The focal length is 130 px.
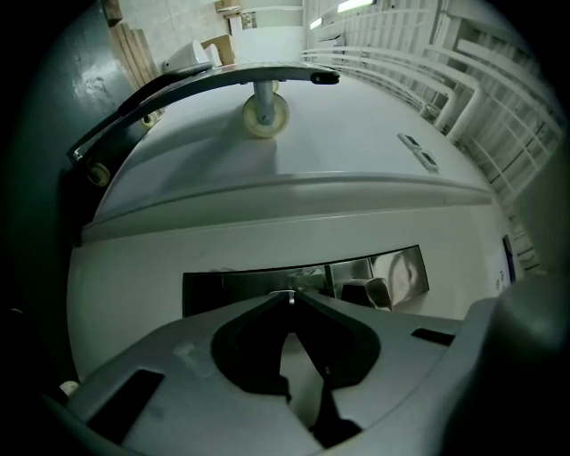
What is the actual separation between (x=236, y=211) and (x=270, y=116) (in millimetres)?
261

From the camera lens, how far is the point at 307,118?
40.9cm

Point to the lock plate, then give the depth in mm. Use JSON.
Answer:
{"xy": [392, 272], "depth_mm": 136}

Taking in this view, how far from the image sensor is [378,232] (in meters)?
0.164

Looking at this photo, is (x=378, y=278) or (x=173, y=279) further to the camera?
(x=173, y=279)

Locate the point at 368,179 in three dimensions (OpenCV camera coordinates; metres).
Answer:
(0.166, -0.099, 0.243)

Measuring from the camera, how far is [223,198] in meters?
0.235

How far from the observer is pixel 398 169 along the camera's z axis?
0.291 metres

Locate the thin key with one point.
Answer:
(291, 299)

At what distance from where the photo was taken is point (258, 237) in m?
0.164

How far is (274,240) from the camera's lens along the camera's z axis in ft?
0.530

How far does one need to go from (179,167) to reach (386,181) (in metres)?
0.537

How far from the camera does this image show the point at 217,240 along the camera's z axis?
164 millimetres

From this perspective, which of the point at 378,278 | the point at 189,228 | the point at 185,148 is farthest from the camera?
the point at 185,148

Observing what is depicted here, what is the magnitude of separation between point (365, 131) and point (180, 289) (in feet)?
2.104

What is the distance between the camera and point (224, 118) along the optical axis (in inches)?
16.99

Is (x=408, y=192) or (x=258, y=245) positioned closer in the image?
(x=258, y=245)

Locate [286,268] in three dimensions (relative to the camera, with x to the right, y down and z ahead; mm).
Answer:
(-1, 45, 144)

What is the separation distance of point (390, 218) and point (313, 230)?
0.122m
